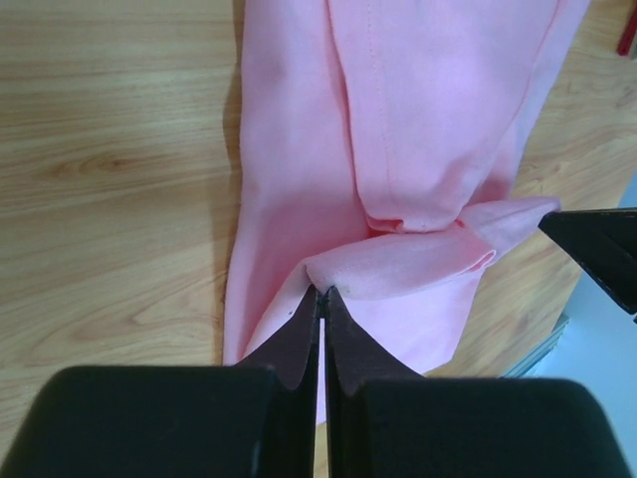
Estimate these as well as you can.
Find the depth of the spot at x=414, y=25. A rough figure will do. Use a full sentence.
In this image, the depth of the spot at x=414, y=25 is roughly 17 cm.

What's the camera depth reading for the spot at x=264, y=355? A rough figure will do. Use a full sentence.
The spot at x=264, y=355 has a depth from the camera of 8 cm.

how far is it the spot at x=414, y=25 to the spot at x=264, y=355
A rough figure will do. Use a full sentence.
A straight line from the spot at x=414, y=25 to the spot at x=264, y=355 would be 15 cm long.

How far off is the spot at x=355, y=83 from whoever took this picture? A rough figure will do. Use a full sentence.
In camera coordinates, the spot at x=355, y=83 has a depth of 16 cm.

